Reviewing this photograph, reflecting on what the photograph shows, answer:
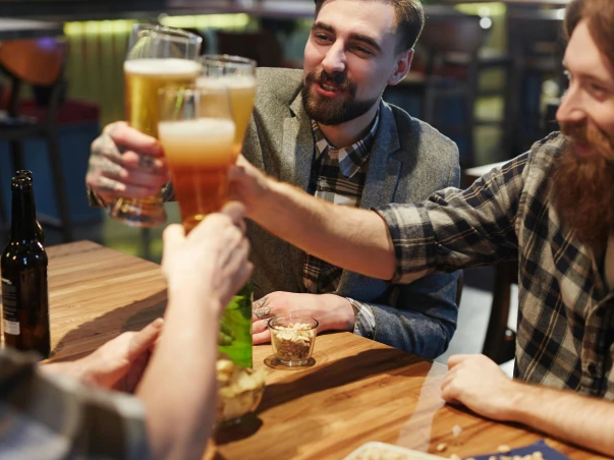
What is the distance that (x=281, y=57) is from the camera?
19.0 ft

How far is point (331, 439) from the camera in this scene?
1278 millimetres

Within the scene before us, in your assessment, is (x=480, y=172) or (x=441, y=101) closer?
(x=480, y=172)

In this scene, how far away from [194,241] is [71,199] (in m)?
4.72

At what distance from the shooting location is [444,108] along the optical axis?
8.28 m

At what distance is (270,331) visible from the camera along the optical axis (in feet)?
5.18

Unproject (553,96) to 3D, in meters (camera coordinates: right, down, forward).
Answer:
(2.00, -1.09, 7.26)

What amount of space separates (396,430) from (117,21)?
5.75 metres

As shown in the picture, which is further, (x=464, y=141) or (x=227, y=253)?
(x=464, y=141)

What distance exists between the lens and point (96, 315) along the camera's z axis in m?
1.73

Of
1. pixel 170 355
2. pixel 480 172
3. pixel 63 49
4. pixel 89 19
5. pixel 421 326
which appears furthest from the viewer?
pixel 89 19

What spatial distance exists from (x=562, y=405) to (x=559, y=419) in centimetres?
3

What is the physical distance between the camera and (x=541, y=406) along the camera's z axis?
4.32 ft

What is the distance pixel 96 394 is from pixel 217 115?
1.48 ft

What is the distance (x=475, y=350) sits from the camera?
3793 millimetres

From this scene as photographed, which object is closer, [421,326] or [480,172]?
[421,326]

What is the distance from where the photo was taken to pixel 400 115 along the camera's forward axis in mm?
2210

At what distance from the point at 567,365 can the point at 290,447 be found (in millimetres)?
565

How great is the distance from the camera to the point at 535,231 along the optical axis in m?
1.60

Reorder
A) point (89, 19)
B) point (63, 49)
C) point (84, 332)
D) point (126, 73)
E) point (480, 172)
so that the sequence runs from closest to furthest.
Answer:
point (126, 73)
point (84, 332)
point (480, 172)
point (63, 49)
point (89, 19)

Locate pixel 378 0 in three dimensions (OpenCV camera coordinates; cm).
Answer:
(18, -57, 219)

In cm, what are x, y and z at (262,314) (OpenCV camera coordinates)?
(-9, 17, 177)

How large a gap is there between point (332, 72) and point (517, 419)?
1.06 metres
